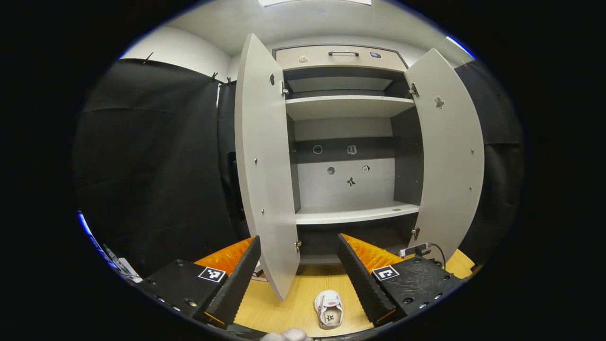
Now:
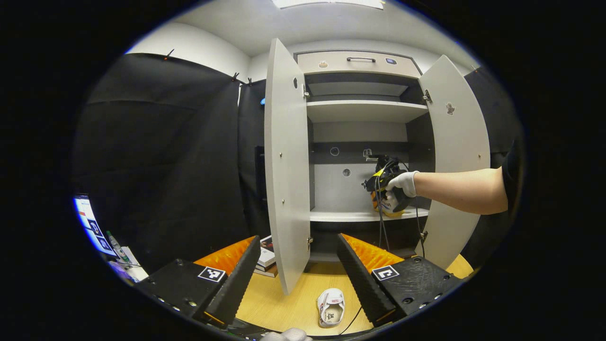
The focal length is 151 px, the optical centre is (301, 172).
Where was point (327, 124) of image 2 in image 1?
[309, 121]
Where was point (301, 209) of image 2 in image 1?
[285, 212]
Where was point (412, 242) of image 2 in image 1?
[404, 240]
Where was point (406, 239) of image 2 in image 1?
[399, 237]
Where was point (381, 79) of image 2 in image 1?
[364, 73]
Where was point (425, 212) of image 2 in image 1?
[415, 208]
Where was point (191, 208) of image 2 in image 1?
[176, 216]
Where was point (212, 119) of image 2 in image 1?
[191, 121]
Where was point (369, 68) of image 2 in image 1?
[352, 62]
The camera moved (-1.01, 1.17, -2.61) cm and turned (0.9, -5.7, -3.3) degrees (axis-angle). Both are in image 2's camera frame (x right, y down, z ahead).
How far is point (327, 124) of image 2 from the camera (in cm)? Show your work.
Match in image 1: (309, 121)
Lens distortion: too large to triangulate
Depth by eye ≈ 69.8 cm
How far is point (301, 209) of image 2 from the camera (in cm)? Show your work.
Match in image 1: (285, 212)
Lens distortion: too large to triangulate
Depth by eye ≈ 39.8 cm
